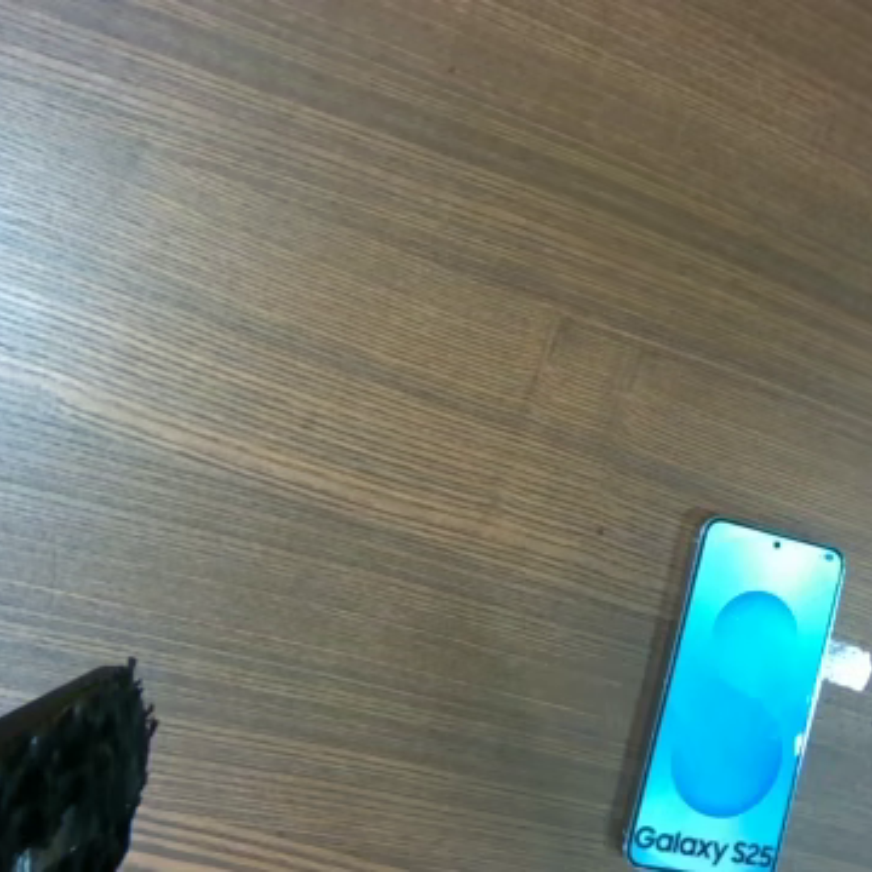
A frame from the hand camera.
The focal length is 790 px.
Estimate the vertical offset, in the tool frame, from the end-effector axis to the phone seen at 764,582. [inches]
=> down 5.0
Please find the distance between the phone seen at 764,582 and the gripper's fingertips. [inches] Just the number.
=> 10.2
